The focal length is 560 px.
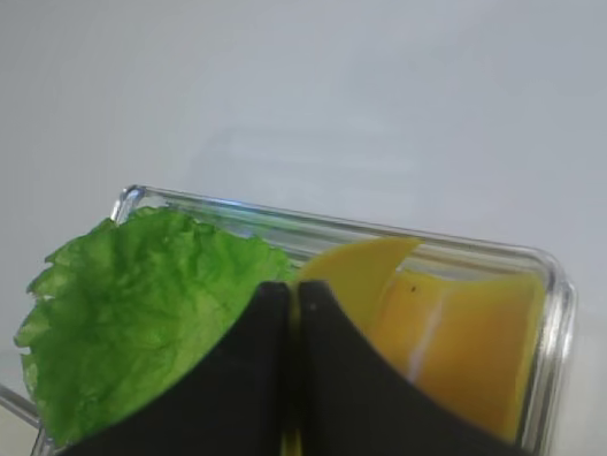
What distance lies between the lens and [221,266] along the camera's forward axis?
0.27m

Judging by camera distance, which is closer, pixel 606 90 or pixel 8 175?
pixel 606 90

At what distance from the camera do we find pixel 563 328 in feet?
0.71

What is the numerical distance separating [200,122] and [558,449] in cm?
26.5

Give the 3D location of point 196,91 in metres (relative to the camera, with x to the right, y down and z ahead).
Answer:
(-0.072, -0.091, 0.372)

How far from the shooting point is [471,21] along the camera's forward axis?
0.28 m

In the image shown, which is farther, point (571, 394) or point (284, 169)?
point (284, 169)

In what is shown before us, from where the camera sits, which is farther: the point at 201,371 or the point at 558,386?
the point at 558,386

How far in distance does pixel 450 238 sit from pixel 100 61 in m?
0.34

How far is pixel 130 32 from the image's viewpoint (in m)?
0.44

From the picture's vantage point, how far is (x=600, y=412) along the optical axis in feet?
0.66

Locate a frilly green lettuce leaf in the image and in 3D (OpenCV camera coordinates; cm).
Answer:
(137,311), at (-7.6, 3.8, 25.7)

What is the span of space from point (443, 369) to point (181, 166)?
0.752 feet

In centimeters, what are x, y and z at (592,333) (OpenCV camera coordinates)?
(10.6, 3.8, 21.0)

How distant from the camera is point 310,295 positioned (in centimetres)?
10.9

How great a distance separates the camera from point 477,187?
0.818ft

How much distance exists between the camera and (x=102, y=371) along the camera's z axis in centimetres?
24.9

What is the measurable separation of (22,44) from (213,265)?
39.7 centimetres
